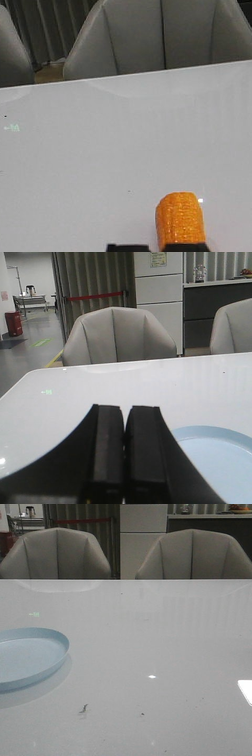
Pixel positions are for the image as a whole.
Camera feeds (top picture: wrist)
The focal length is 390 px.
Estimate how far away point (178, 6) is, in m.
0.97
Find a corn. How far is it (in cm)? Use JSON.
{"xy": [180, 219], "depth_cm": 33.0}
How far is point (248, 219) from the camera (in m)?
0.39
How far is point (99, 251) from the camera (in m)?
0.38
